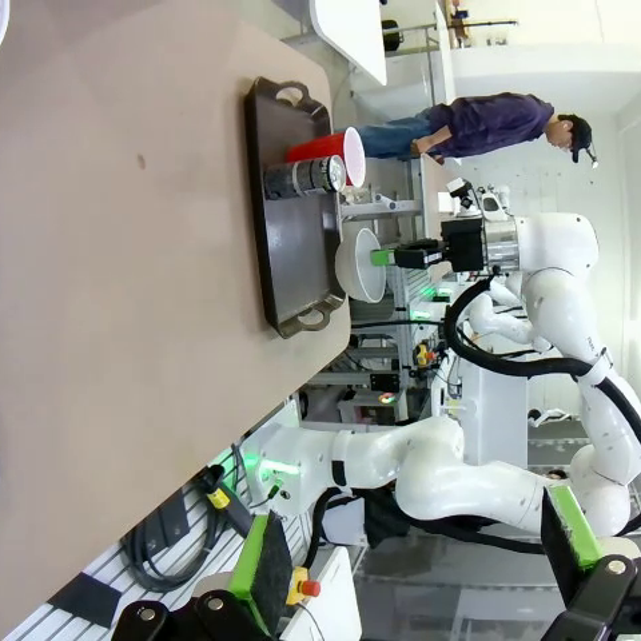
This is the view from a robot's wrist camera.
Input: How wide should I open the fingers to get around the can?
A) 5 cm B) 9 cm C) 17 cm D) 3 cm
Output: A
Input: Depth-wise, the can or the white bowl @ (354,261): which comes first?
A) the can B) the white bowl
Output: A
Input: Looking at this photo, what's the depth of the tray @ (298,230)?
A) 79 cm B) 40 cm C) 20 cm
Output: A
